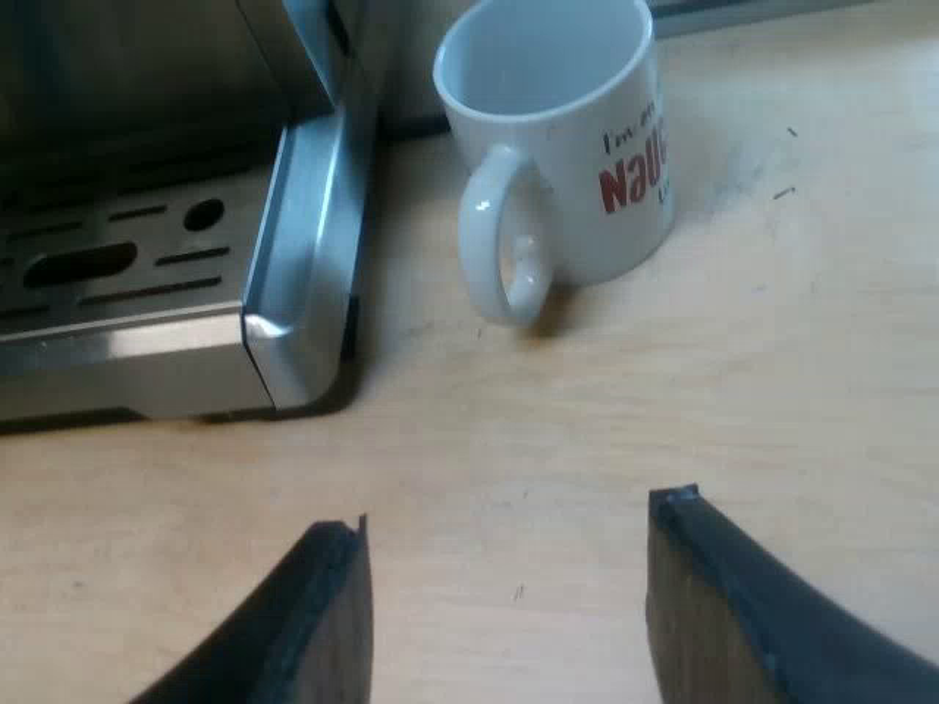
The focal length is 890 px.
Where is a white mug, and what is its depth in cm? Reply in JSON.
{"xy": [565, 140], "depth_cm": 31.3}
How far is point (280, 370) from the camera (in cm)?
35.1
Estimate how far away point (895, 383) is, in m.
0.318
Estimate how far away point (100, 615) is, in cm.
35.0
